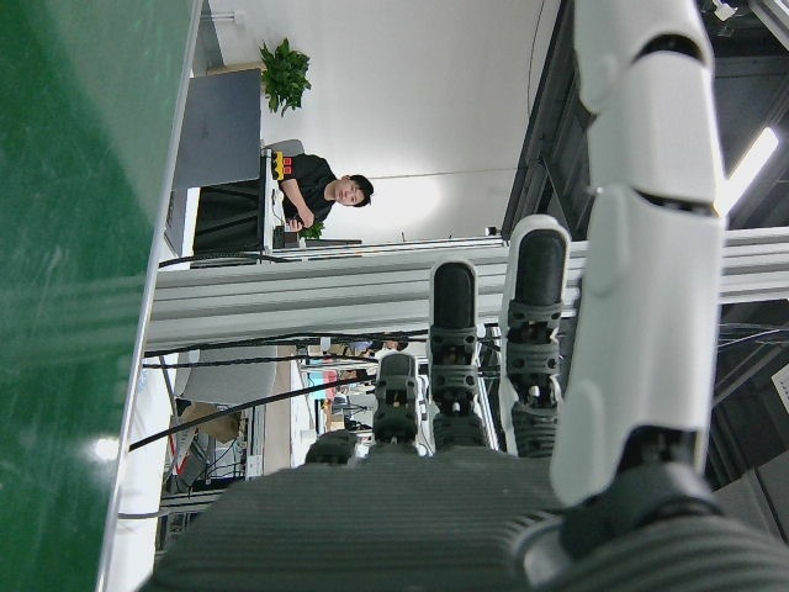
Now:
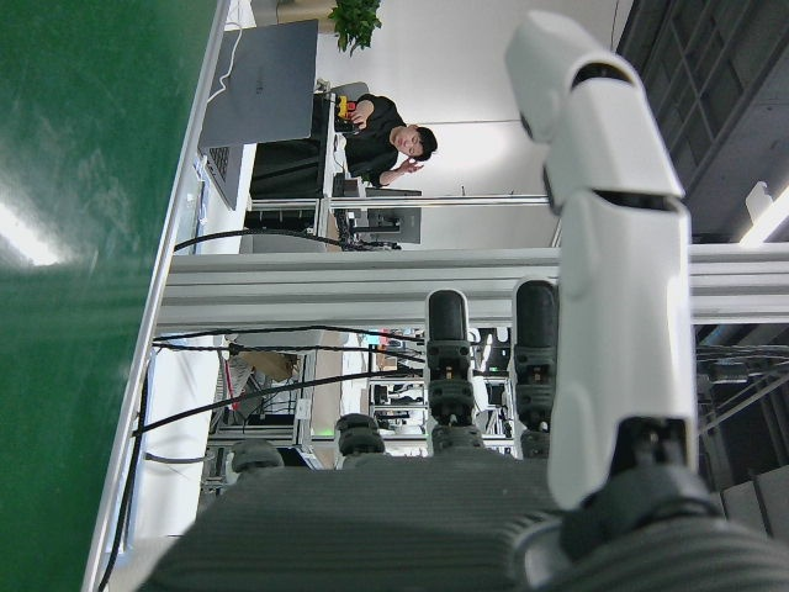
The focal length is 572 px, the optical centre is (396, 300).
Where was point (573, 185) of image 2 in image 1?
moved
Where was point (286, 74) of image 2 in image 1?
[232, 120]
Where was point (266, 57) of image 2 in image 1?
[211, 104]
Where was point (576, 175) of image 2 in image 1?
moved
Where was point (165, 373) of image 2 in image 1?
hidden
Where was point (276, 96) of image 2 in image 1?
[223, 141]
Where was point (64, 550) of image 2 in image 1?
[83, 527]
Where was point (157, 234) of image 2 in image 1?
[150, 225]
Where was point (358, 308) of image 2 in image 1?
[339, 313]
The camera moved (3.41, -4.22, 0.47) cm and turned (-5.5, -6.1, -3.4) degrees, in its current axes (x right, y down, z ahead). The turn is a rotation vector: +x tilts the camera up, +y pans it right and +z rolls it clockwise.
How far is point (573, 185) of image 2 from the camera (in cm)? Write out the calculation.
Same point in image 1: it moved, so can't triangulate
Depth ≈ 8.3 cm
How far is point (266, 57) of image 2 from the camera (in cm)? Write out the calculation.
Same point in image 1: (211, 104)
Lens distortion: small
Without the rotation = (211, 104) rotated by (5.5, 6.1, 3.4) degrees = (284, 38)
Parallax in y = 38 − 57 = -19 px
Pixels from centre = 38 − 300 = -262 px
Depth = (focal length × move down − pixels from centre × move ahead) ÷ parallax = (572 × (-4.22) − (-262) × 0.47) ÷ (-19) = (-2413.84 − (-123.14)) ÷ (-19) = -2290.7 ÷ (-19) = 120.6 cm
